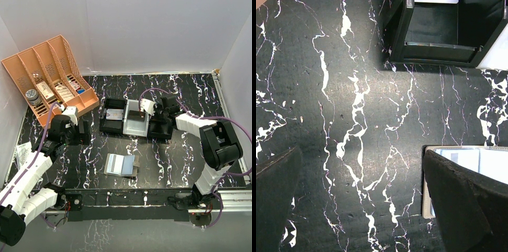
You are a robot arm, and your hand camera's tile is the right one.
How far is the card holder at (494, 160) in front of your fingers, counting only the direction they point, in m?
0.072 m
Which way should I jog the tool to line it up with the card holder at (494, 160), left or right?
right
